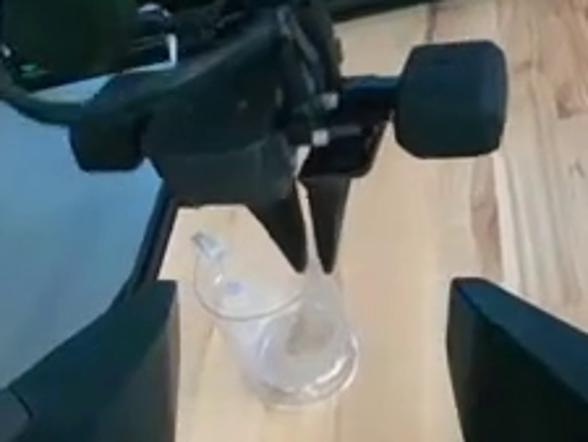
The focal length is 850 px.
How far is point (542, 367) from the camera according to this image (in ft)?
0.269

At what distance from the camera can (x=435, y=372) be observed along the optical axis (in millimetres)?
470

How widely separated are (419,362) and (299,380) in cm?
6.9

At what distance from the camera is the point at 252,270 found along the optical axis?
565 mm

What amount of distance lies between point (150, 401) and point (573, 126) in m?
0.534

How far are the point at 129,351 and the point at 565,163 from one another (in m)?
0.507

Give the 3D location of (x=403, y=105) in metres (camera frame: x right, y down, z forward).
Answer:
(0.040, -0.043, 0.315)

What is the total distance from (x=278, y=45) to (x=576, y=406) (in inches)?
8.93

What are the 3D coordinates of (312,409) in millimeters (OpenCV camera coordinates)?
(9, 103, 477)

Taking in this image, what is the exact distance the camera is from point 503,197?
1.794 feet

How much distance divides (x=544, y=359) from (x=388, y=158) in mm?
530

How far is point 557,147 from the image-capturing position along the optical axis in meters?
0.563

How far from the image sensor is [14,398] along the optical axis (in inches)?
2.81

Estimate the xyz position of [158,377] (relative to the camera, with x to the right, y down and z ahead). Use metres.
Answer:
(-0.014, 0.016, 0.087)

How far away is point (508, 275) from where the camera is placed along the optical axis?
0.502 m

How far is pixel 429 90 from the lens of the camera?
0.312 meters

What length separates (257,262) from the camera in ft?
1.872
